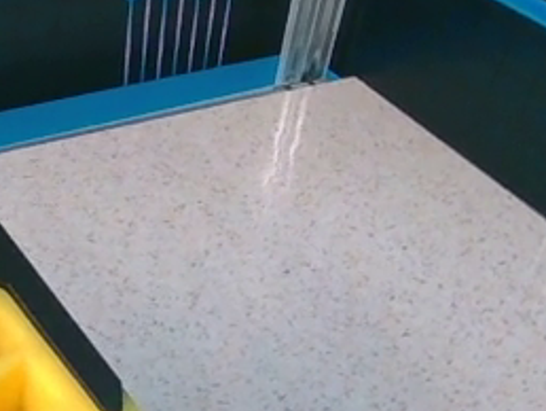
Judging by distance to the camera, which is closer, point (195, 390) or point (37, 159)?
point (195, 390)

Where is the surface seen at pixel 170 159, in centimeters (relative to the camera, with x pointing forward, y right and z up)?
(71.8, -8.9, 3.9)

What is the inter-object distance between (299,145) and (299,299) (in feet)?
0.677

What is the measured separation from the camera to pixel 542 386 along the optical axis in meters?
0.585

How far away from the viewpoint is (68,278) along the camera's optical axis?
0.578m

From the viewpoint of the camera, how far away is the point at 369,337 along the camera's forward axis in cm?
59.1

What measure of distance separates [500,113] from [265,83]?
24.9cm

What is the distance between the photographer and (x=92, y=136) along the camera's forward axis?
2.375 ft

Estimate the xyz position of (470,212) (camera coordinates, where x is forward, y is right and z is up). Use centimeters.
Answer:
(73.7, 16.2, -0.7)

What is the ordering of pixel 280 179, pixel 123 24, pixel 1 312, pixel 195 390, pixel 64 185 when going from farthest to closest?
pixel 123 24 > pixel 280 179 > pixel 64 185 > pixel 195 390 > pixel 1 312

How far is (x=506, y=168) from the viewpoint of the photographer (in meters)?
0.772

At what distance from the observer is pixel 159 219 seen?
0.651 m

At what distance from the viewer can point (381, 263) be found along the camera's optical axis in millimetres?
659

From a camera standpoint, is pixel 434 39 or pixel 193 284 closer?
pixel 193 284

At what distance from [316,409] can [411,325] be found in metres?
0.115

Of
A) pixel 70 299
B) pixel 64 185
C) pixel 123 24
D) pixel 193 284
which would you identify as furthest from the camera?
pixel 123 24

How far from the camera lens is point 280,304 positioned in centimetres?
59.9

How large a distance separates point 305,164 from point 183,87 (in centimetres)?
17.3

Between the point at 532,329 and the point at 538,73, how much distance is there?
22.1cm

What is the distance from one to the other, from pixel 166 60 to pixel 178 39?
0.024 meters

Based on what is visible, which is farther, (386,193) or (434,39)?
(434,39)

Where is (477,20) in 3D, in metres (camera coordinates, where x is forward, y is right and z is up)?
(0.766, 0.171, 0.158)

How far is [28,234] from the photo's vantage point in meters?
0.607
